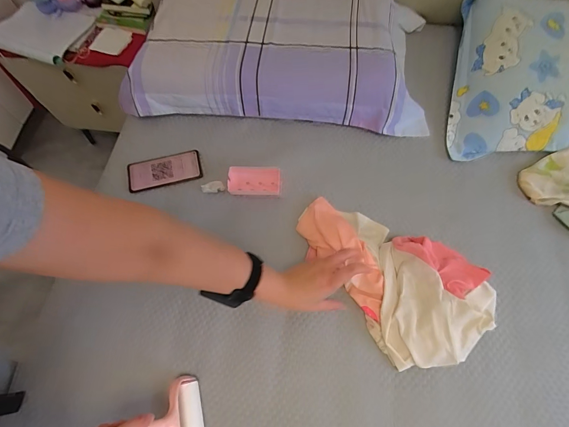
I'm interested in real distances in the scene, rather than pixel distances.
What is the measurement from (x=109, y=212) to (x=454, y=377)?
1.900ft

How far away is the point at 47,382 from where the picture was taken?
52.9cm

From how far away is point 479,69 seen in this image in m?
0.726

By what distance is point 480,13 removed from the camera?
2.562 ft

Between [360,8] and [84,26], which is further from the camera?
[84,26]

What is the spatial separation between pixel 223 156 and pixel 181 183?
0.137 metres

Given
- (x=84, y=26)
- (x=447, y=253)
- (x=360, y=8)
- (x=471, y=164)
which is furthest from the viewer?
(x=84, y=26)

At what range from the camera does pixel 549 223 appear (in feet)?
2.050

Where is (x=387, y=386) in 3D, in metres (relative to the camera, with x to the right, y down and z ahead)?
(0.175, 0.296, 0.518)

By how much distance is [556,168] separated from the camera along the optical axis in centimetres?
65.8

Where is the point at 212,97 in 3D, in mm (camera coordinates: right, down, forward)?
(-156, -250, 691)

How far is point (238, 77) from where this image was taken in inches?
27.53

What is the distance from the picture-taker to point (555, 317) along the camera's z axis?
0.554 metres

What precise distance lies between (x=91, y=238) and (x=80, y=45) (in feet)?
2.964

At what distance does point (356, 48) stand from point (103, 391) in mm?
831

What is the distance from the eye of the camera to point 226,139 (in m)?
0.762

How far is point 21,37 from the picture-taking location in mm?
900

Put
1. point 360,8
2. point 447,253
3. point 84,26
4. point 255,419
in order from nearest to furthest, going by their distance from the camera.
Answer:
point 255,419 < point 447,253 < point 360,8 < point 84,26

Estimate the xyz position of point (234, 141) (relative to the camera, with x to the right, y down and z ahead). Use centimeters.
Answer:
(-12.0, -17.1, 76.2)

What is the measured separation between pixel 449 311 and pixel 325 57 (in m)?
0.566

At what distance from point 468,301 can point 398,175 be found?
0.946 ft

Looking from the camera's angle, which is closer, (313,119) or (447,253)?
(447,253)

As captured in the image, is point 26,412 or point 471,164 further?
point 471,164
